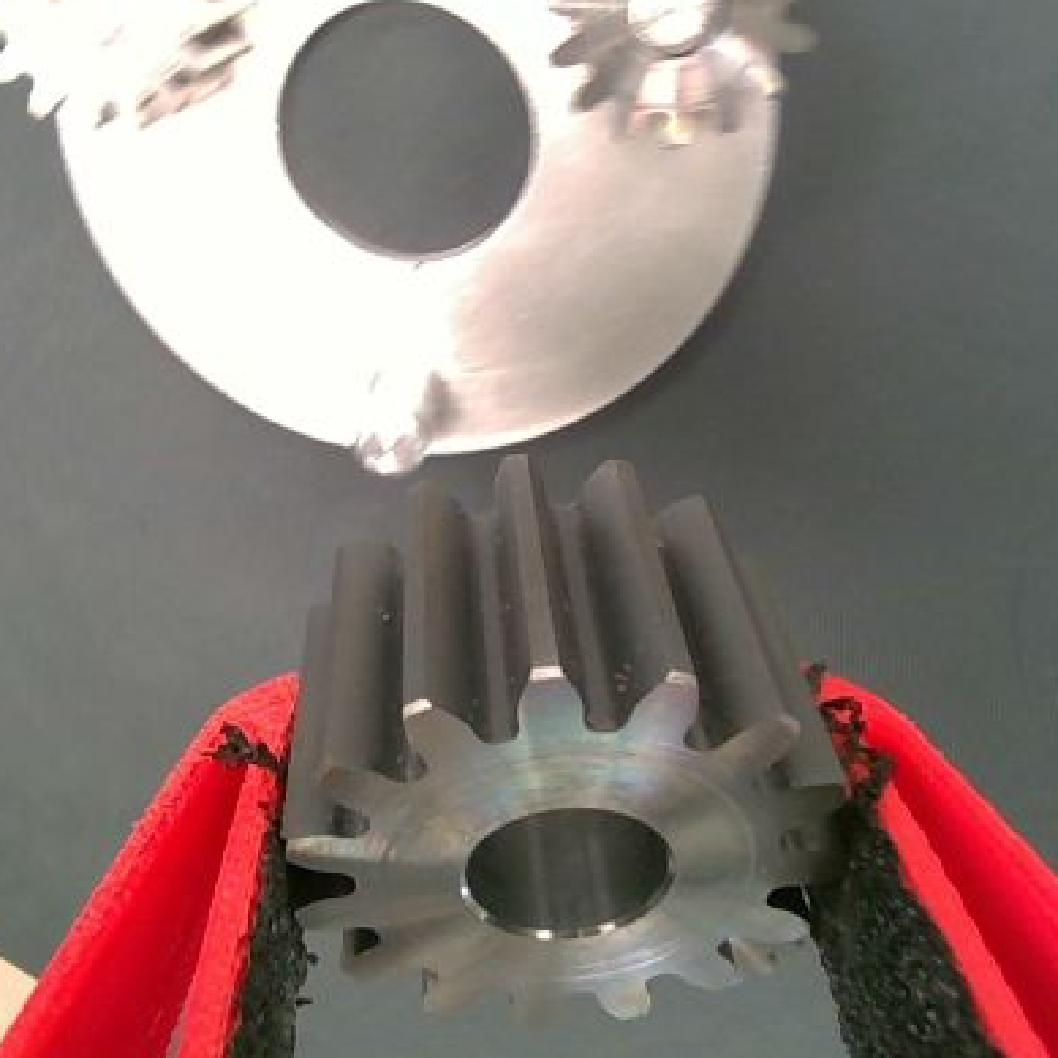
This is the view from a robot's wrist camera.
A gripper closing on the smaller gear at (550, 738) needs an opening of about 3.9 cm.
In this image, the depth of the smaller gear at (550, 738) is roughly 7.1 cm.
